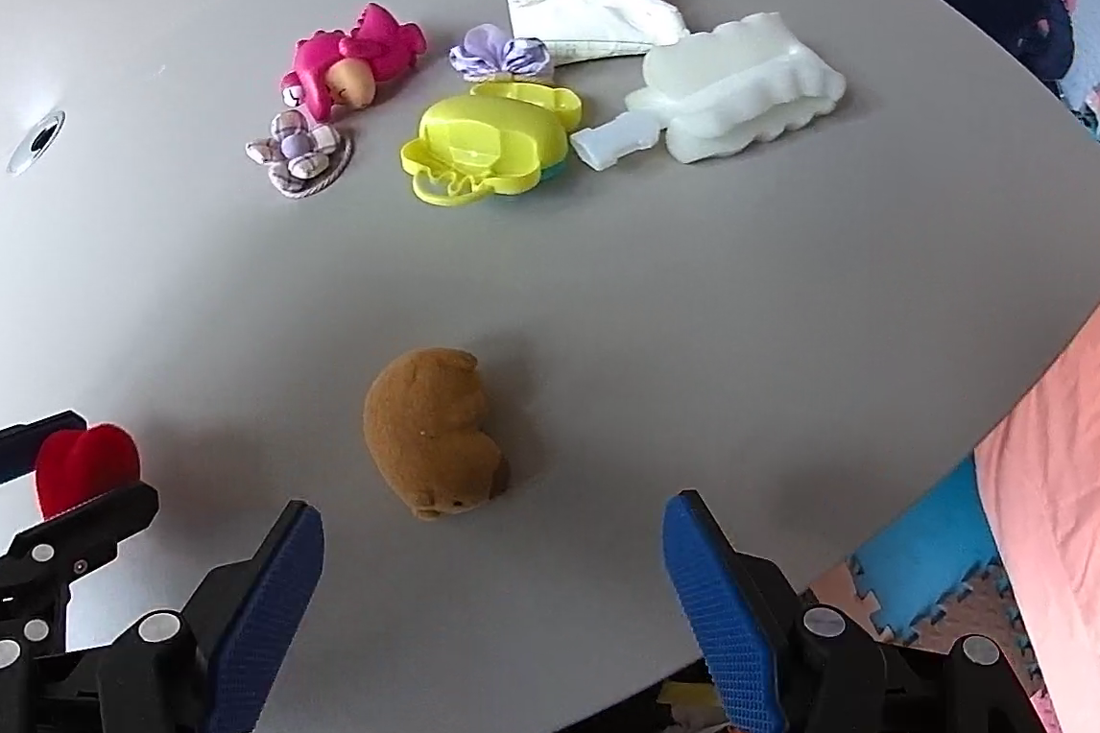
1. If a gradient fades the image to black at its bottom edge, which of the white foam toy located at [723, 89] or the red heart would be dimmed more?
the red heart
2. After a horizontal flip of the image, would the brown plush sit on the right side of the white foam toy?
yes
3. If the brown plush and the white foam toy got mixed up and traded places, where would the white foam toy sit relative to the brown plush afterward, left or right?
left
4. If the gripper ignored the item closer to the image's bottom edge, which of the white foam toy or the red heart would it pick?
the white foam toy
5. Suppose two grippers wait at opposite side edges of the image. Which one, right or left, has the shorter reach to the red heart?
left
